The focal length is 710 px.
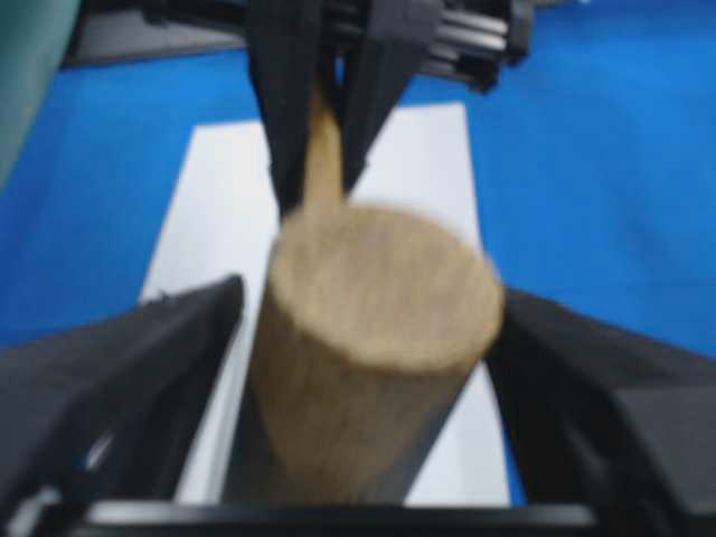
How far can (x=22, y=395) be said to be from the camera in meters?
0.09

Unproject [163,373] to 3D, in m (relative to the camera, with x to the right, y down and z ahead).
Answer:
(-0.030, 0.018, 0.119)

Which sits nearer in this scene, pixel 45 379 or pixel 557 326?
pixel 45 379

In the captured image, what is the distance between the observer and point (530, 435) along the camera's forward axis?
5.14 inches

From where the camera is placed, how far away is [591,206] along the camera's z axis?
0.47m

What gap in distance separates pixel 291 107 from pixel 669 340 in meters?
0.29

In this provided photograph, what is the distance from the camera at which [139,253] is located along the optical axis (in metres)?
0.51

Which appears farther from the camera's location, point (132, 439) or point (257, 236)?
point (257, 236)

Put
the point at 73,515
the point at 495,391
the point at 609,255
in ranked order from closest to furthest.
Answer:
the point at 73,515 < the point at 495,391 < the point at 609,255

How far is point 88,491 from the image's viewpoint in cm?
9.3

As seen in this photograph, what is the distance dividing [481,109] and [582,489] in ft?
1.57

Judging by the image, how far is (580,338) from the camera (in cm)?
11.3

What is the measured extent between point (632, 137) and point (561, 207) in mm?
94

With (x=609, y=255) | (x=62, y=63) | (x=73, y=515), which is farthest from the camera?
(x=62, y=63)

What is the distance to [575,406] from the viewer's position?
0.10 metres

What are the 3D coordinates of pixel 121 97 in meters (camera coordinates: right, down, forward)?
(-0.208, -0.154, 0.659)

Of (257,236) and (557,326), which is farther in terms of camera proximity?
(257,236)

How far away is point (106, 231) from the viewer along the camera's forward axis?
527 millimetres

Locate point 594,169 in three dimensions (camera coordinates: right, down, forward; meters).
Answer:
(0.175, -0.067, 0.500)

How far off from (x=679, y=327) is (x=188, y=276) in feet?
1.00

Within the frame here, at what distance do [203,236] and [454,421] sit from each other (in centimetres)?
22.8

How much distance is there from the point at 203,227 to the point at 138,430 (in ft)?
1.27

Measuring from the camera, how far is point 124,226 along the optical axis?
20.76 inches
